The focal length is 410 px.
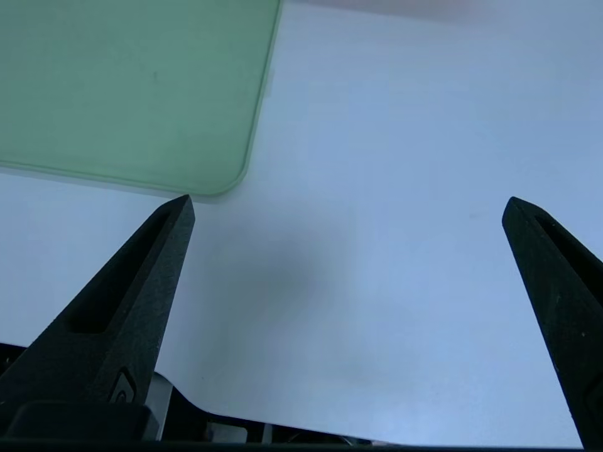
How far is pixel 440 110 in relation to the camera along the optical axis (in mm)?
381

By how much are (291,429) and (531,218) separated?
271 mm

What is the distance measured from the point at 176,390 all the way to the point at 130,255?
26.7cm

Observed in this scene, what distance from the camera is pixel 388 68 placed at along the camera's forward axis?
0.393 m

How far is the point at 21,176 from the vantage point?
0.364 metres

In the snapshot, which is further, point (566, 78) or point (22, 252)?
point (566, 78)

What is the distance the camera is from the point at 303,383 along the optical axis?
31.8 cm

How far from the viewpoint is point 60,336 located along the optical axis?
71 mm

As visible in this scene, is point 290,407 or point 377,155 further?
point 377,155

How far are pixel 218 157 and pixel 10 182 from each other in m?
0.184

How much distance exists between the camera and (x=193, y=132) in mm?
373

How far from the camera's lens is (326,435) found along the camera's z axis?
1.023 ft

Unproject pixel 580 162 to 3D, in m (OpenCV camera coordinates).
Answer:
(0.257, -0.059, 0.366)

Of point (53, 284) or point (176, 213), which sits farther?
point (53, 284)

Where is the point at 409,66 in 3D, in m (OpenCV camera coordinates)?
(0.105, -0.155, 0.393)

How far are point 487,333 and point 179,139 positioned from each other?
314mm

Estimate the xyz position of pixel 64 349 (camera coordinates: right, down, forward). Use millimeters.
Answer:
(-40, 21, 69)

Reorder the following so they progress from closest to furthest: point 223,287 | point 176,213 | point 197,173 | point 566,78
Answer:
point 176,213 → point 223,287 → point 197,173 → point 566,78

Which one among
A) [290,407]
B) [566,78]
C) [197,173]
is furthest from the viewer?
[566,78]

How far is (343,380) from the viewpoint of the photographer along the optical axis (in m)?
0.318

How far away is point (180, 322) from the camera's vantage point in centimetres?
33.1

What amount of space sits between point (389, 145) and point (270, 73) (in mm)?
133

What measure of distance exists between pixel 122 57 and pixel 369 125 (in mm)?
246
